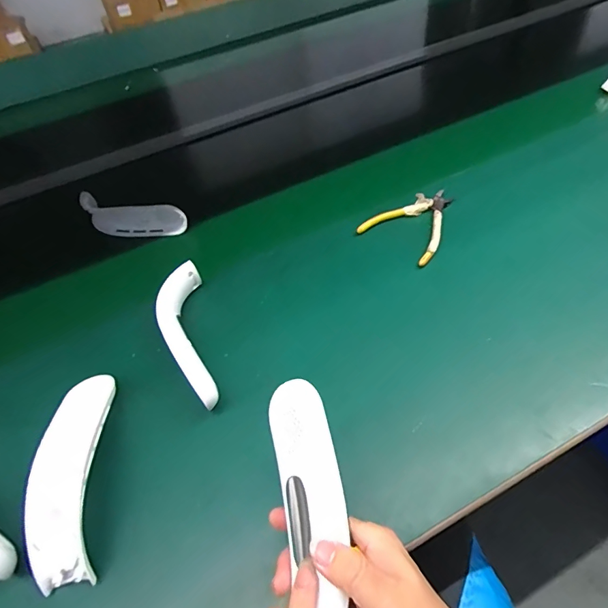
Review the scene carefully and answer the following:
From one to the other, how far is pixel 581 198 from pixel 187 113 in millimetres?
1097

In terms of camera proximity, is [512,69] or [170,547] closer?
[170,547]

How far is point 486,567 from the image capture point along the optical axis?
527 mm

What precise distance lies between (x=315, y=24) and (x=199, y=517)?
4.608ft

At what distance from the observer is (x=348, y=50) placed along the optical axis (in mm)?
1422

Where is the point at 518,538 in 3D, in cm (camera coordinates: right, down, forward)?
(49.1, 53.8, 96.0)

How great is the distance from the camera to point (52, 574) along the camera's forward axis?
1.126 feet

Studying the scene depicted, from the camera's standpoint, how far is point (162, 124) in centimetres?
128.7

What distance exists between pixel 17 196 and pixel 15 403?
0.528 m

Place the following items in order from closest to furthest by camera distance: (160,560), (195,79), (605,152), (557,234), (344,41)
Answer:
(160,560)
(557,234)
(605,152)
(195,79)
(344,41)

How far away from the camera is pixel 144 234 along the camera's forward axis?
0.688 m

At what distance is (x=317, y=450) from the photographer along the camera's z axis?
0.302m

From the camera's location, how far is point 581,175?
2.143ft

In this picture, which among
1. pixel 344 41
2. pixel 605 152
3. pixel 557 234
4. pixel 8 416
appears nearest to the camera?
pixel 8 416

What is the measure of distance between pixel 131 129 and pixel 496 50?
1689 mm

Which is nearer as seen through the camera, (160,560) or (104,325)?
(160,560)

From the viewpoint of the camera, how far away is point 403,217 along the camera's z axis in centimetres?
60.2

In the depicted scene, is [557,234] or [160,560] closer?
[160,560]

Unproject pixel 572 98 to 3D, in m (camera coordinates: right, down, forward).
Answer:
(0.508, -0.390, 0.794)

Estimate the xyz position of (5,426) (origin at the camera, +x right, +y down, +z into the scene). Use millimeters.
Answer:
(-339, 139, 477)

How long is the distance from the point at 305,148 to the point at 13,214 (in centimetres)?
96.6

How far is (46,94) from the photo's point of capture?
118.4 centimetres

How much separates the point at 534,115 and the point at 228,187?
969 millimetres
